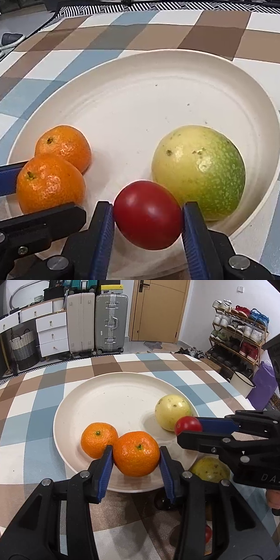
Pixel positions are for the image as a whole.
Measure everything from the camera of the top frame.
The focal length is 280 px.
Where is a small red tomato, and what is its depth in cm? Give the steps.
Location: (148, 215)
Endpoints: (122, 189), (174, 242)
Apparent size = √((174 − 122)² + (242 − 189)²) = 74 px
Physical size ≈ 3.1 cm
Depth = focal length × physical size / apparent size = 280 × 3.1 / 74 = 11.7 cm
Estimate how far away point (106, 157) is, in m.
0.21
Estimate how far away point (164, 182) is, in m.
0.14
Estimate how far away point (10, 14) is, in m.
2.64
